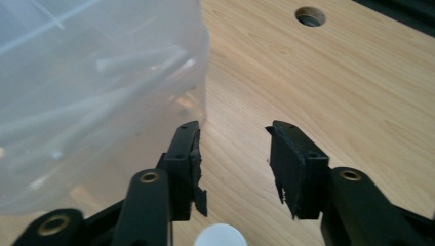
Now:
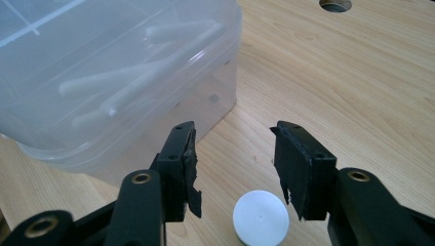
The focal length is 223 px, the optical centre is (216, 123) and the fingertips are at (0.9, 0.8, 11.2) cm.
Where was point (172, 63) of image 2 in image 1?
[131, 94]
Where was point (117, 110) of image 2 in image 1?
[63, 151]
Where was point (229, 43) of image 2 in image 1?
[195, 69]
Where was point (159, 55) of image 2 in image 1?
[115, 86]
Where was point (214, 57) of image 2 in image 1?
[179, 83]
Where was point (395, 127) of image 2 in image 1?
[357, 149]
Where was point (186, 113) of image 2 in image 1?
[150, 138]
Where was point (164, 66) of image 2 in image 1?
[121, 99]
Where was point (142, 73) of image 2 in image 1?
[93, 108]
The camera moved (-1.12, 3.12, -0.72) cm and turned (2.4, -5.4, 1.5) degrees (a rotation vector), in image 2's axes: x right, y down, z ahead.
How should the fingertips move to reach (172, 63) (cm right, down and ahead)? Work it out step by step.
Same point in image 1: (131, 94)
Lens distortion: small
Corrected for the turn = (131, 94) rotated by (-2.4, 5.4, -1.5) degrees = (154, 106)
Disparity in y = 106 - 63 = 43 px
Pixels from centre = 106 - 123 = -17 px
Depth = (focal length · move down - pixels from centre · move ahead) / disparity = (223 · 3.12 - (-17) · (-0.72)) / 43 = (695.76 - 12.24) / 43 = 683.52 / 43 = 15.9 cm
Right of the camera = (x - centre x) · depth / focal length = (172 - 216) · 15.9 / 223 = -3.1 cm
Down from the camera = (y - centre y) · depth / focal length = (63 - 123) · 15.9 / 223 = -4.3 cm
Offset = (right, down, depth) - fingertips = (-3.1, -4.3, 15.9) - (0.9, 0.8, 11.2) = (-4.0, -5.1, 4.7) cm
Between the fingers? no
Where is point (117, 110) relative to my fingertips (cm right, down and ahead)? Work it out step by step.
Same point in image 1: (63, 151)
Lens distortion: small
Corrected for the turn = (63, 151) rotated by (-2.4, 5.4, -1.5) degrees = (92, 162)
Disparity in y = 162 - 110 = 52 px
Pixels from centre = 162 - 123 = 39 px
Depth = (focal length · move down - pixels from centre · move ahead) / disparity = (223 · 3.12 - 39 · (-0.72)) / 52 = (695.76 - (-28.08)) / 52 = 723.84 / 52 = 13.9 cm
Right of the camera = (x - centre x) · depth / focal length = (117 - 216) · 13.9 / 223 = -6.2 cm
Down from the camera = (y - centre y) · depth / focal length = (110 - 123) · 13.9 / 223 = -0.8 cm
Offset = (right, down, depth) - fingertips = (-6.2, -0.8, 13.9) - (0.9, 0.8, 11.2) = (-7.1, -1.6, 2.7) cm
Between the fingers? no
